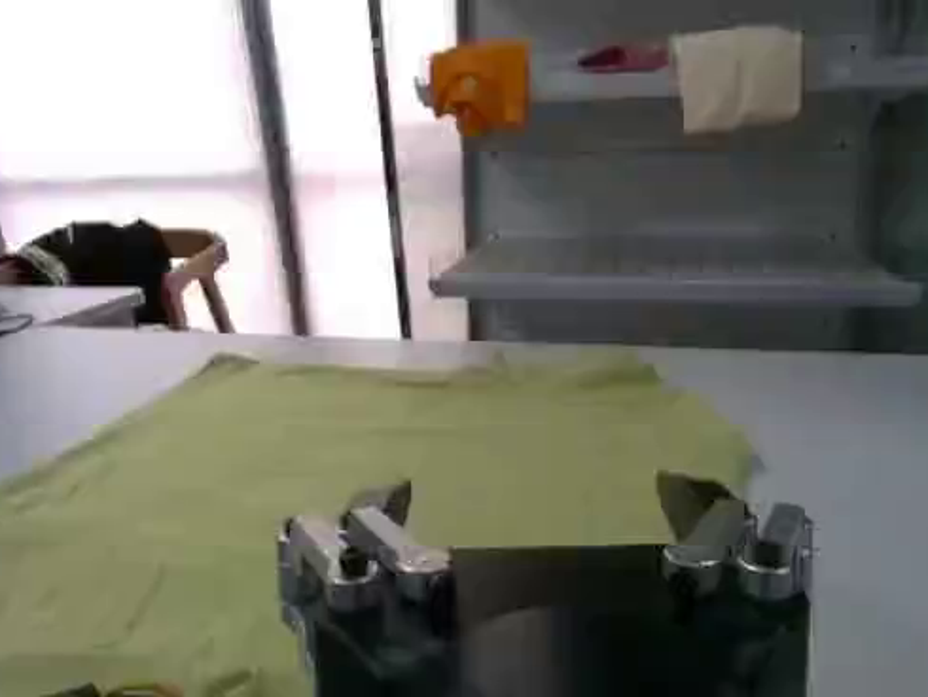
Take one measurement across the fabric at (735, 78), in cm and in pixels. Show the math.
True size ≈ 19.4 cm
Edges: (679, 86), (801, 70)
Size in the image = √((801 − 679)² + (86 − 70)²) = 123 px
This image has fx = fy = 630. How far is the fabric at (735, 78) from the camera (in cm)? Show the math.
Distance = focal length × true size ÷ size in the image = 630 × 19.4 ÷ 123 = 99.4 cm
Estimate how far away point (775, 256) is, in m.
1.303
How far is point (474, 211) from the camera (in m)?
1.571
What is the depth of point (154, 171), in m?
2.039
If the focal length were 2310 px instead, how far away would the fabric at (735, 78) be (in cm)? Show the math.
Distance = focal length × true size ÷ size in the image = 2310 × 19.4 ÷ 123 = 364.3 cm
